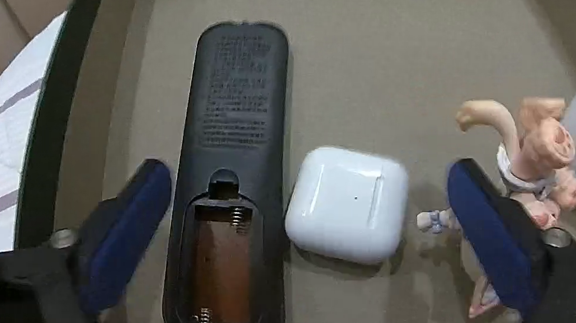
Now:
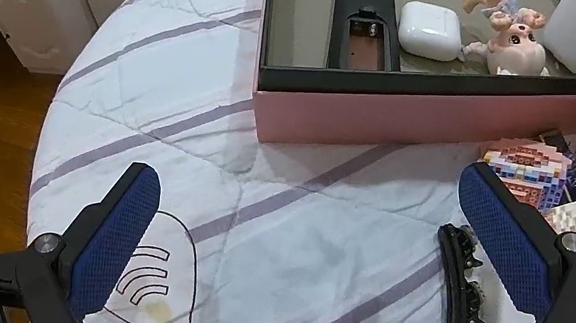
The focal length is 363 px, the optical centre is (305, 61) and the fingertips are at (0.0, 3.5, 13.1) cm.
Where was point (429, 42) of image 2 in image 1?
[341, 241]
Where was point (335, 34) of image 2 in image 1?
[172, 234]
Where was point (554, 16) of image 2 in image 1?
[575, 113]
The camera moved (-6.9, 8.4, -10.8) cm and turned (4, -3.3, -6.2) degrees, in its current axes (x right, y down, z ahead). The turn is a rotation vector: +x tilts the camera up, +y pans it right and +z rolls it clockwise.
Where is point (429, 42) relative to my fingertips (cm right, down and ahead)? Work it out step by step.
In image 1: (341, 241)
Lens distortion: large, but it mostly cancels out here
With the camera's turn undone = (341, 241) rotated by (-4, 3.3, 6.2) degrees = (342, 279)
Shift in y = 279 - 42 = 237 px
Pixels from centre = 279 - 61 = 218 px
Depth = (focal length * move down - pixels from centre * move ahead) / shift = (363 * 8.4 - 218 * (-10.8)) / 237 = (3049.2 - (-2354.4)) / 237 = 5403.6 / 237 = 22.8 cm
Right of the camera ≈ 8.1 cm
Down from the camera ≈ -1.2 cm
Offset = (right, down, depth) - fingertips = (8.1, -1.2, 22.8) - (0.0, 3.5, 13.1) = (8.1, -4.7, 9.7) cm
Would closing now pinch that exact spot? no
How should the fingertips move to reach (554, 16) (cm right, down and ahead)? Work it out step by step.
In image 1: (575, 113)
Lens distortion: too large to triangulate
Depth by eye ≈ 22.9 cm
Right of the camera ≈ 19.0 cm
Down from the camera ≈ -3.5 cm
Offset = (right, down, depth) - fingertips = (19.0, -3.5, 22.9) - (0.0, 3.5, 13.1) = (19.0, -7.0, 9.8) cm
Would closing now pinch that exact spot? no
